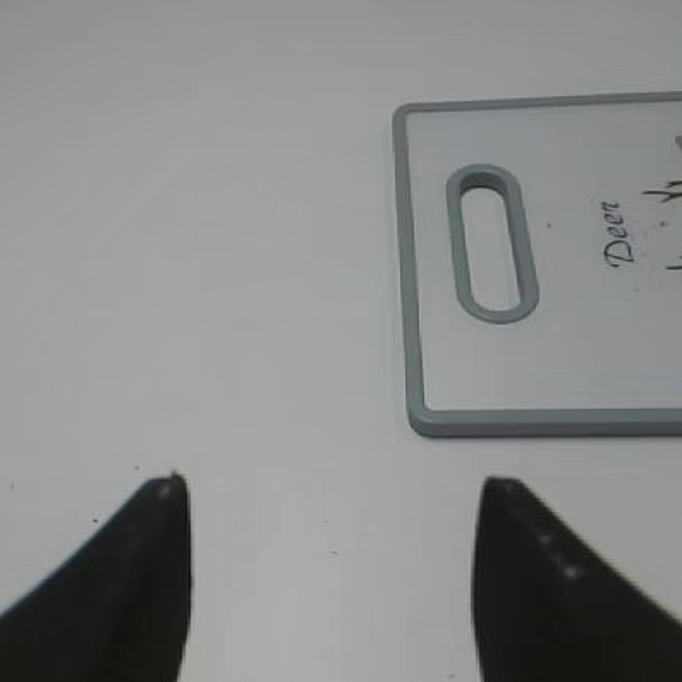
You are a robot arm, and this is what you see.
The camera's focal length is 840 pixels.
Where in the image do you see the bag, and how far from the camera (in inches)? Not visible.
